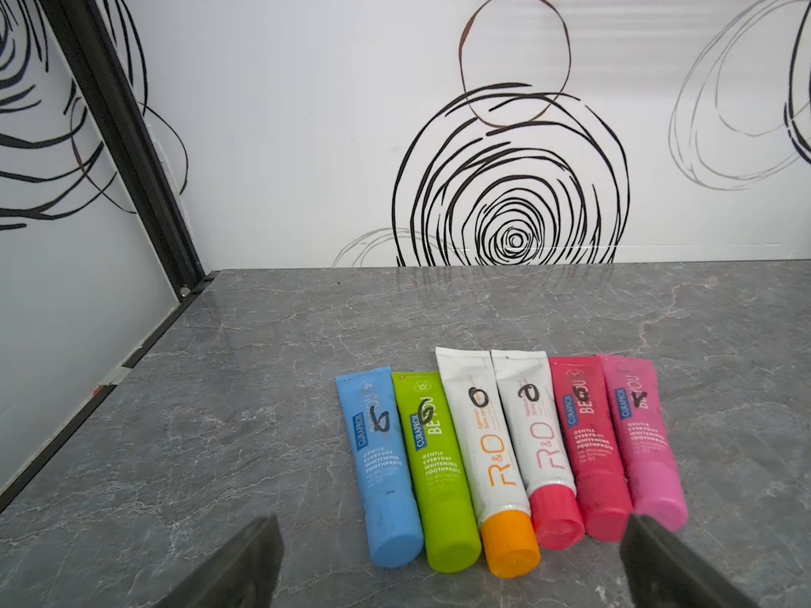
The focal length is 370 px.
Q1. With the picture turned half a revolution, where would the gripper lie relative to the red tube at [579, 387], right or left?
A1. right

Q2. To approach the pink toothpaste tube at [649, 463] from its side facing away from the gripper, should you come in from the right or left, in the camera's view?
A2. right

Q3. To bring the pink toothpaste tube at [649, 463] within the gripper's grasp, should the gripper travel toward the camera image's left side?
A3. no

